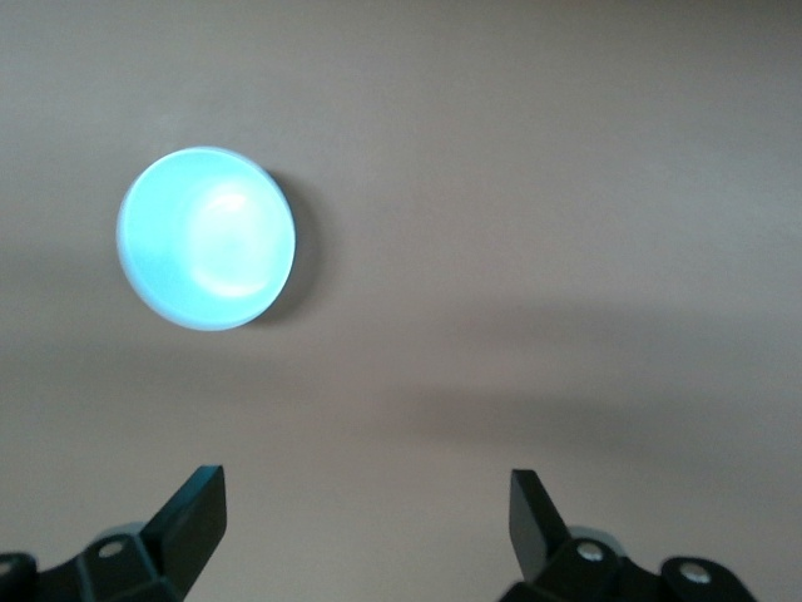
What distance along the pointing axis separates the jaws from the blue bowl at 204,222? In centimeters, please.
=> ~20.8cm.
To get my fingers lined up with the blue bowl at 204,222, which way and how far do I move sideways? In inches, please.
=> Left by 5.3in.
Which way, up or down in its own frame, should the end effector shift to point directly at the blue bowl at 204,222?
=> Up.
